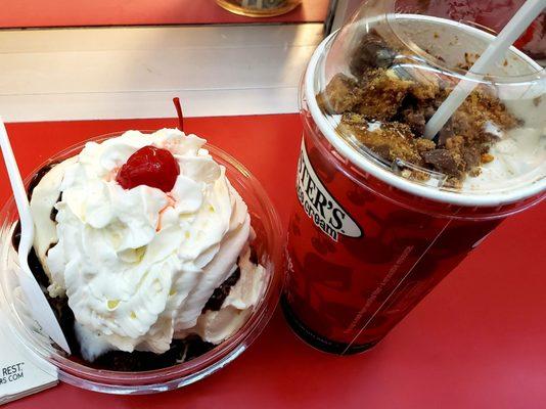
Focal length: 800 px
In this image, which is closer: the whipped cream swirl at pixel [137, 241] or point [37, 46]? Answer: the whipped cream swirl at pixel [137, 241]
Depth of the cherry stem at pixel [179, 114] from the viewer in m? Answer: 0.346 metres
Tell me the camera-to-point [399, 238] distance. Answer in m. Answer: 0.257 metres
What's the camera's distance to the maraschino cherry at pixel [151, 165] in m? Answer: 0.291 metres
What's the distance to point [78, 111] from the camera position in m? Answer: 0.416 metres
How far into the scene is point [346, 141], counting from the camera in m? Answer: 0.250 metres
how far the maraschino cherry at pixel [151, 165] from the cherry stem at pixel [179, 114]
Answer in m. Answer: 0.060 metres
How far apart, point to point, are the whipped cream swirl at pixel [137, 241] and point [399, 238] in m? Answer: 0.092 metres
